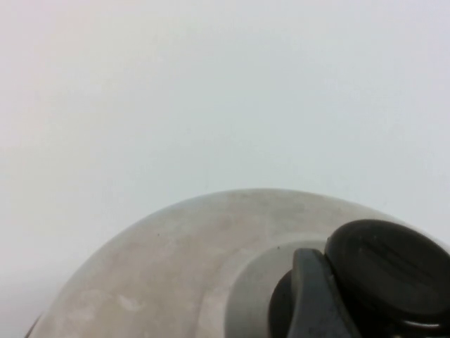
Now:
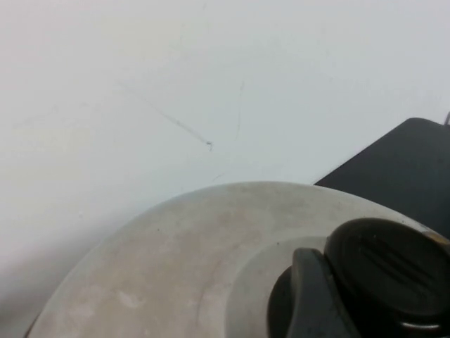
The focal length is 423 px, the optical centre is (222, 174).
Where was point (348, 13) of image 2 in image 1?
out of view
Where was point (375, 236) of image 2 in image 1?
on the gripper
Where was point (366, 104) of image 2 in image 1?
out of view
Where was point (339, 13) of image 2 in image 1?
out of view
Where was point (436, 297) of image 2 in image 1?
on the gripper
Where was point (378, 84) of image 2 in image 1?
out of view
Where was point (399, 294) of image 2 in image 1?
on the gripper
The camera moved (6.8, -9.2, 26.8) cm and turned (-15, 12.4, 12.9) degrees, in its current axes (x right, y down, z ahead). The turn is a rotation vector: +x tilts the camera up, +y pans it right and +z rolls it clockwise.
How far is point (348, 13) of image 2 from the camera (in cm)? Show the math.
In image 1: out of view, so can't triangulate
Estimated depth: about 43.2 cm
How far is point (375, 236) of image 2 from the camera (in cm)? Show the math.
In image 1: it moves with the camera, so can't triangulate
Estimated depth: about 10.8 cm
